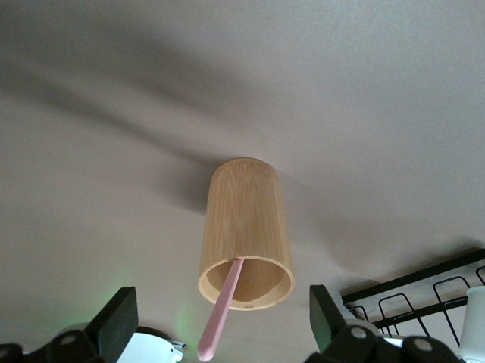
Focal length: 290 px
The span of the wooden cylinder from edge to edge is 73 millimeters.
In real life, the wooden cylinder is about 146 millimeters long.
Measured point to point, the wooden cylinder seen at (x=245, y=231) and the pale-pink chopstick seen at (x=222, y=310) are 76 millimeters apart.
